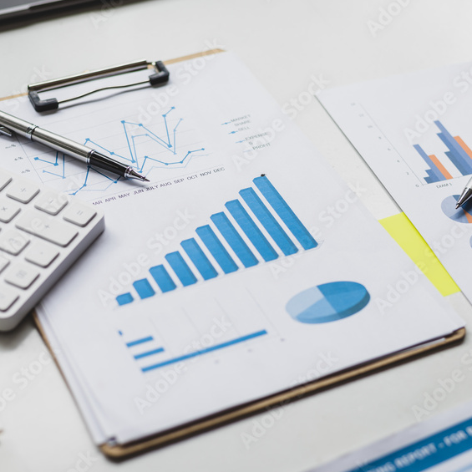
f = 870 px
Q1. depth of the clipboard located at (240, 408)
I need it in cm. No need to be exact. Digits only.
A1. 50

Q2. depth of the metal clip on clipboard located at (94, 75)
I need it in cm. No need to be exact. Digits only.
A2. 66

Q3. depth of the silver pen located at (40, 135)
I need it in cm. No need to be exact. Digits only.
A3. 60

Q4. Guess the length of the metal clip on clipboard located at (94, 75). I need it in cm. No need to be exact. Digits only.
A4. 11

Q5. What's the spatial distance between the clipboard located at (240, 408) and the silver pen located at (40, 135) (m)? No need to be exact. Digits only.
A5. 0.24

